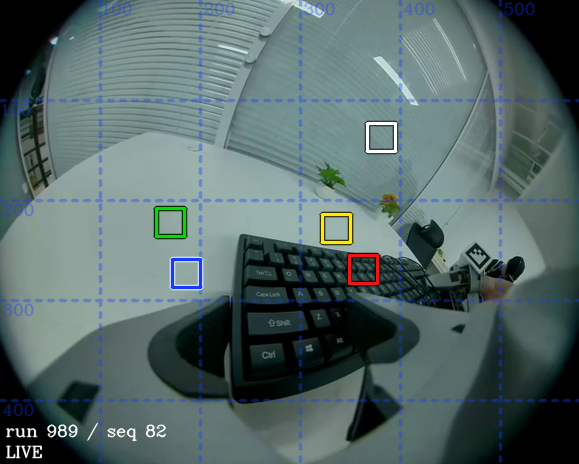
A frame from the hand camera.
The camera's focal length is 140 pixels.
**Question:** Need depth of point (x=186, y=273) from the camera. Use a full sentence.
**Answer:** Relative to the camera, point (x=186, y=273) sits at a depth of 110 millimeters.

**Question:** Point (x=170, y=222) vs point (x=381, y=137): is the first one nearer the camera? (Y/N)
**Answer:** Y

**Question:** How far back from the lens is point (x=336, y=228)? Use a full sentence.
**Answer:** The distance between the camera and point (x=336, y=228) comes out to 326 millimeters.

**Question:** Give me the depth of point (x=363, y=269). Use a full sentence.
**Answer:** The distance between the camera and point (x=363, y=269) comes out to 143 millimeters.

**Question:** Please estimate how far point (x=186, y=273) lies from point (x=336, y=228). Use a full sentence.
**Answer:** From point (x=186, y=273) to point (x=336, y=228) it is 306 millimeters.

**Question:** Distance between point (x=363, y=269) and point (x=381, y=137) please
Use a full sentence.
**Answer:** The direct distance between point (x=363, y=269) and point (x=381, y=137) works out to 584 millimeters.

